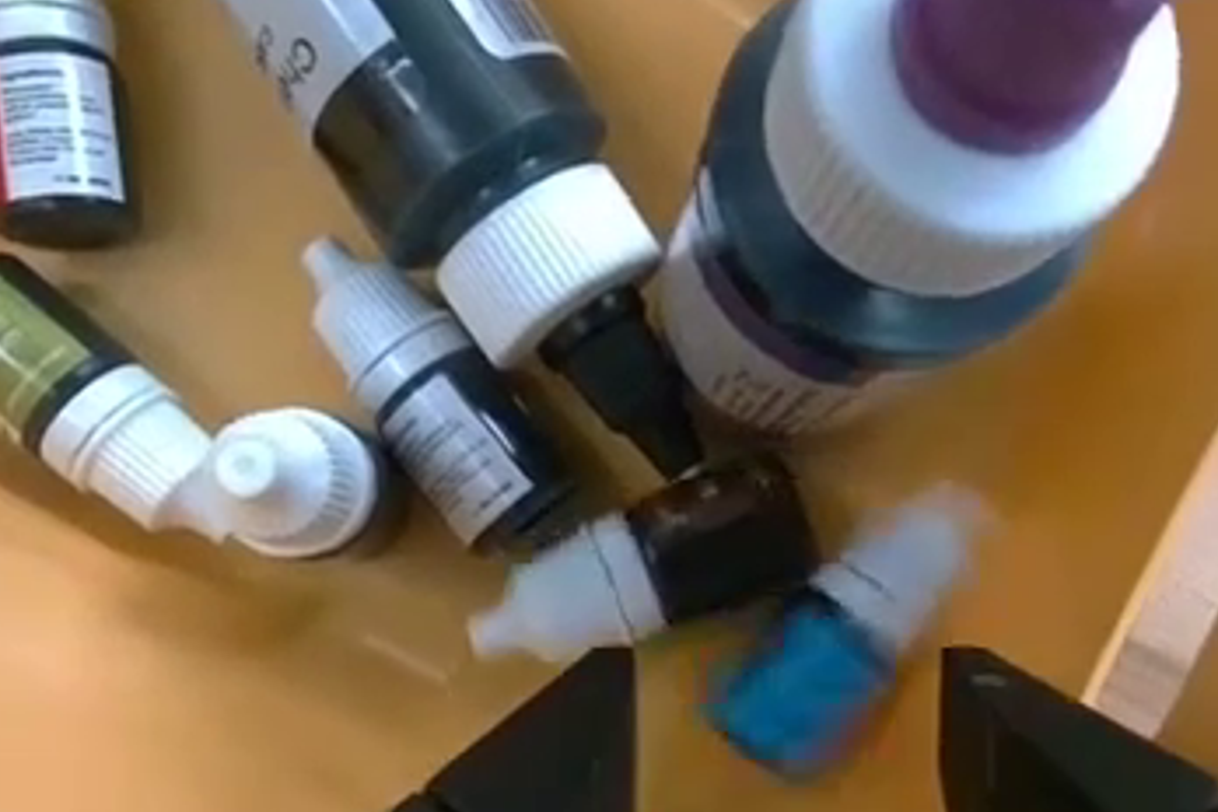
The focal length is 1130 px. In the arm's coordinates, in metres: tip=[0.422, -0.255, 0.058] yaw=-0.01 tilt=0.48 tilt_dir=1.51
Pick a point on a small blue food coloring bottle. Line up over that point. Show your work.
Small blue food coloring bottle: at (813, 666)
Where the gripper would land: (760, 673)
Gap right in the image ≈ 0.007 m
Gap up in the image ≈ 0.001 m
Image right, in the arm's axes = (cos(yaw), sin(yaw)) = (cos(-0.01), sin(-0.01)) = (1.000, -0.010)
Image up, in the arm's axes = (-sin(yaw), cos(yaw)) = (0.010, 1.000)
Move = gap right * image right + gap up * image up = 0.007 * (1.000, -0.010) + 0.001 * (0.010, 1.000) = (0.007, 0.001) m
Goal = tip + move = (0.422, -0.255) + (0.007, 0.001) = (0.429, -0.254) m
Length of the move = sqrt(0.007^2 + 0.001^2) = 0.007 m
Lined up already (within 0.02 m)? 0.007 < 0.02, so yes
